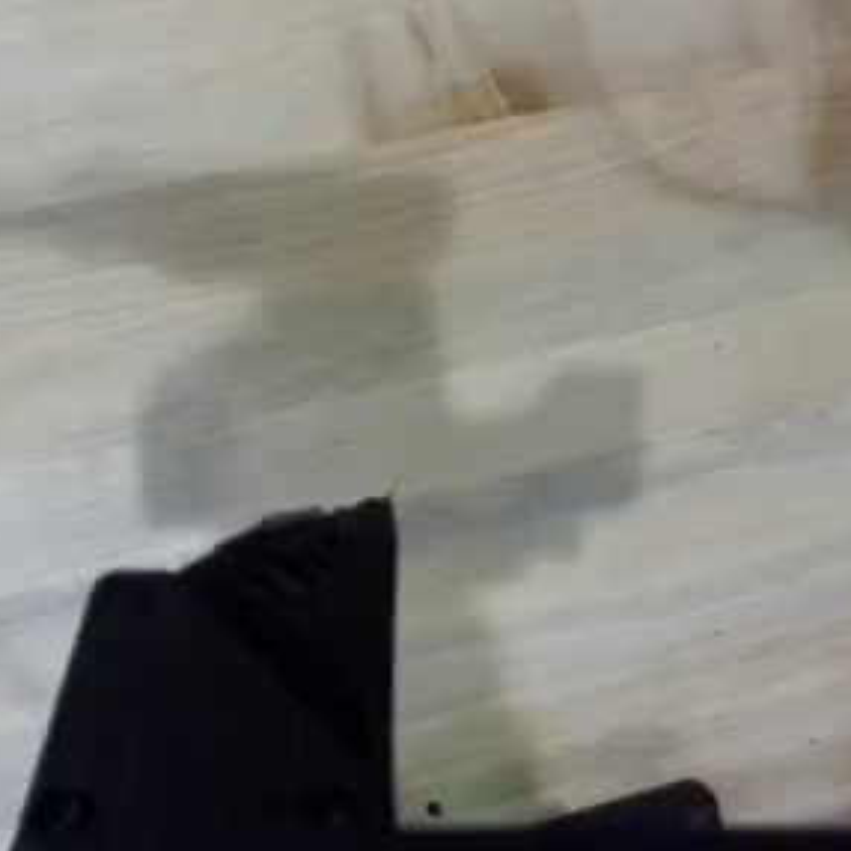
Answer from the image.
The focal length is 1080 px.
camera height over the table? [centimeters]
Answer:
41.9 cm
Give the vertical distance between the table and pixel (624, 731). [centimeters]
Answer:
0.0 cm
